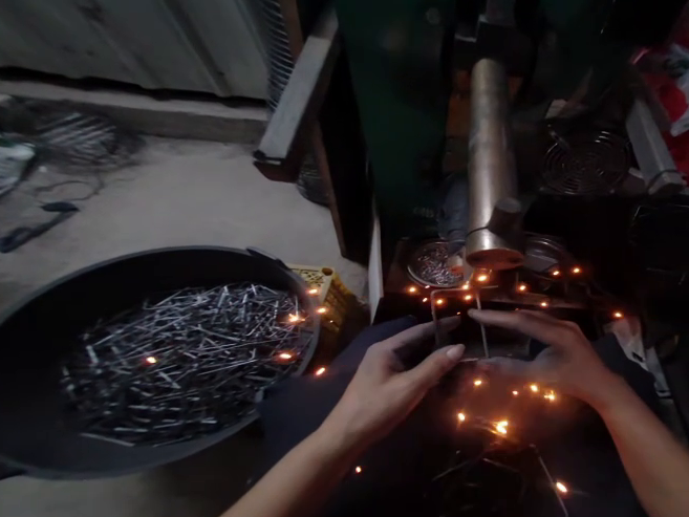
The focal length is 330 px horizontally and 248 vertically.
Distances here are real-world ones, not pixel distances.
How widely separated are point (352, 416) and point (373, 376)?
0.119 ft

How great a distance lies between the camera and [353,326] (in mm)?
1042

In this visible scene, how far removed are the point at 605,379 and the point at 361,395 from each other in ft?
0.68

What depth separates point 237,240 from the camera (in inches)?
48.41

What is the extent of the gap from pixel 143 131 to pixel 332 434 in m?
1.54

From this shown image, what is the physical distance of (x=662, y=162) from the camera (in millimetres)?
234

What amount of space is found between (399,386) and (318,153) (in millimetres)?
555

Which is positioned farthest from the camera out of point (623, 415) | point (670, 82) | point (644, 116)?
point (670, 82)

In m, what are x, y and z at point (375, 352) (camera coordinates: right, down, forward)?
(0.025, 0.104, 0.291)

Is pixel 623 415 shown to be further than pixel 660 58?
No

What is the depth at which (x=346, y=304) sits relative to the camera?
1.03m

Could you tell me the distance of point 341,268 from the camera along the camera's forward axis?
1166mm

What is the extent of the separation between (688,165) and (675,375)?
2.020 feet

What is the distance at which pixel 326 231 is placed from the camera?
3.967ft

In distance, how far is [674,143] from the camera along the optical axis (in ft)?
1.61

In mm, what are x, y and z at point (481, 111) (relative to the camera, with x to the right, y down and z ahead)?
(112, -174, 271)

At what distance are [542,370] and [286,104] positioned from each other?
1.340 feet

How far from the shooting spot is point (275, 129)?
0.36 meters

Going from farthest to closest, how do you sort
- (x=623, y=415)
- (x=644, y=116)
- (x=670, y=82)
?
(x=670, y=82) → (x=644, y=116) → (x=623, y=415)

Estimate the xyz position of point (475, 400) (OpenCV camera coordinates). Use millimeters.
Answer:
(154, 241, 394)

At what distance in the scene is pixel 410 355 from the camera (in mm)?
295

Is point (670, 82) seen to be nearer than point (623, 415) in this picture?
No
